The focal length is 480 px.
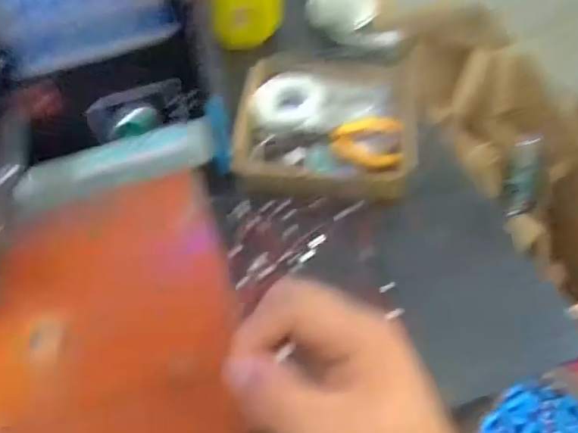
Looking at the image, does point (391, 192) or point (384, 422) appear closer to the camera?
point (384, 422)

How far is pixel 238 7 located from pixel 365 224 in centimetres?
30.6

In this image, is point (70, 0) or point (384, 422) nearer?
point (384, 422)

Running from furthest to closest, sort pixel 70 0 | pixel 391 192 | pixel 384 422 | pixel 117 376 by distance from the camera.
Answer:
pixel 391 192 > pixel 117 376 > pixel 70 0 > pixel 384 422

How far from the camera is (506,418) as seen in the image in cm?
81.2

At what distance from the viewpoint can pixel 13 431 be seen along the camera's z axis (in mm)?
275

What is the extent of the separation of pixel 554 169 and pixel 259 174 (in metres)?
0.679

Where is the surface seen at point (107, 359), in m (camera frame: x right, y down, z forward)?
(-0.129, 0.101, 0.331)

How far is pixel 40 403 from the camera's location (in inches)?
11.47

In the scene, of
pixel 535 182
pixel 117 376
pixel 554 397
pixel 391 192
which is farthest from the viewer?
pixel 535 182

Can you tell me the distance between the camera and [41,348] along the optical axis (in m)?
0.301

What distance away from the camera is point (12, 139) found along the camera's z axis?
11.59 inches

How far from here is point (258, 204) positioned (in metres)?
0.476

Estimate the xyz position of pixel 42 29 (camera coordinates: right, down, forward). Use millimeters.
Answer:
(-148, -112, 279)

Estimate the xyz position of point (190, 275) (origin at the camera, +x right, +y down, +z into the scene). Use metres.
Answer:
(-0.081, 0.048, 0.387)

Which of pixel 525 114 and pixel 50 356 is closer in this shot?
pixel 50 356

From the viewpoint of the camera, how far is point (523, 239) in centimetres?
88.5

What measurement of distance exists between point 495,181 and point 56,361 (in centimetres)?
79.9

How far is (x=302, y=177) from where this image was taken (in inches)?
18.92

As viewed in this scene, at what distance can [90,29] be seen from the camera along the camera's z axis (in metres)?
0.293

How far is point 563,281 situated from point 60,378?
835mm

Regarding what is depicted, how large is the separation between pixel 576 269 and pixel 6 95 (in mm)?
909

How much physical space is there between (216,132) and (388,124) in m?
0.183
